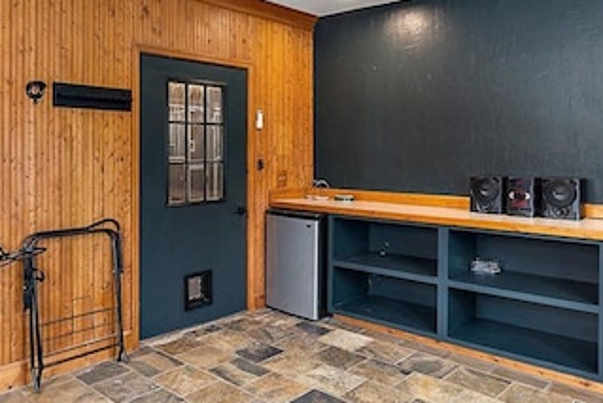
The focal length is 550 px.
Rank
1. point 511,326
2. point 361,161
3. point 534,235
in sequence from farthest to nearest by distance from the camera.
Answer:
point 361,161 > point 511,326 > point 534,235

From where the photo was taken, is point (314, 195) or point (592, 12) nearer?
point (592, 12)

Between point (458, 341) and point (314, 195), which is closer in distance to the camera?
point (458, 341)

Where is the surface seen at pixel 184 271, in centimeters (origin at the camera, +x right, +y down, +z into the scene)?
(-94, 54, 431)

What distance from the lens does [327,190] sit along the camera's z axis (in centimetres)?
545

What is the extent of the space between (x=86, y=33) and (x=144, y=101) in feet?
2.13

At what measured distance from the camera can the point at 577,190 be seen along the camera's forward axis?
4006 millimetres

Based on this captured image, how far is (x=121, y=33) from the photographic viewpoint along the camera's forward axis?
3.66m

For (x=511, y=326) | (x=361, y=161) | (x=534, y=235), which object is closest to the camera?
(x=534, y=235)

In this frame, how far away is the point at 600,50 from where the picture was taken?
3.99 m

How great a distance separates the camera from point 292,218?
4.83m

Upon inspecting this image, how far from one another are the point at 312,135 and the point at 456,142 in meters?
1.45

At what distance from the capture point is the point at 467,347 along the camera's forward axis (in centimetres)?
409

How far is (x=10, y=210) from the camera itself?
313 cm

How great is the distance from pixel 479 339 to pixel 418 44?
7.94 feet

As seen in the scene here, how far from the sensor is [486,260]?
4473 millimetres

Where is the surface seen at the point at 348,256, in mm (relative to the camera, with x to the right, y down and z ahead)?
(375, 451, 4823)

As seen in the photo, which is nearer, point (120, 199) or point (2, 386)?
point (2, 386)

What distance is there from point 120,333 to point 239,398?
996 millimetres

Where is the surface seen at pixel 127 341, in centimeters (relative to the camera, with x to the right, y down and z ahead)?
(-124, 98, 385)

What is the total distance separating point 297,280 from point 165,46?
223 cm

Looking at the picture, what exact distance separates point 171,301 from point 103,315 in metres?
0.62

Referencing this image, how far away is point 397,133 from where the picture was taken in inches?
196
